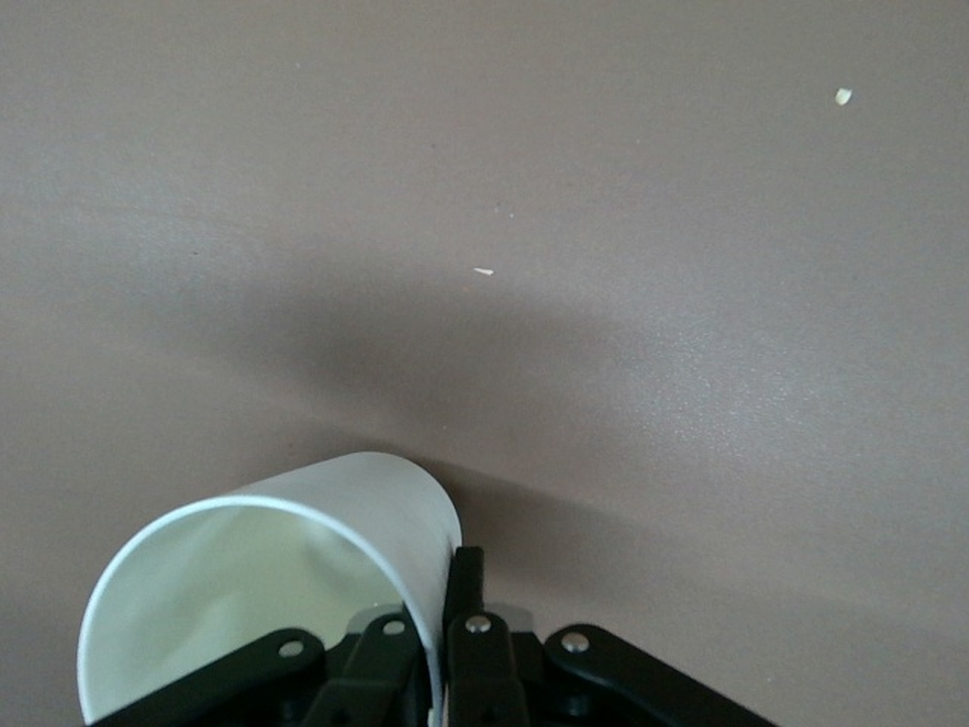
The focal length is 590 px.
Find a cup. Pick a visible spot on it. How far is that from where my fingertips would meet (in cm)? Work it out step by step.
Where the fingertips would meet: pixel (449, 579), depth ≈ 16.4 cm
Cup: pixel (324, 541), depth ≈ 19.7 cm
Forward = object depth − fingertip depth = 19.7 − 16.4 = 3.3 cm
Right of the fingertips ≈ -4.4 cm
Down from the fingertips ≈ -0.1 cm
Total distance = √(forward² + right² + down²) = √(3.3² + (-4.4)² + (-0.1)²) = 5.5 cm
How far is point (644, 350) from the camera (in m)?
0.195
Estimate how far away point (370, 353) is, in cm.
20.4
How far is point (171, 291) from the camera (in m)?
0.211
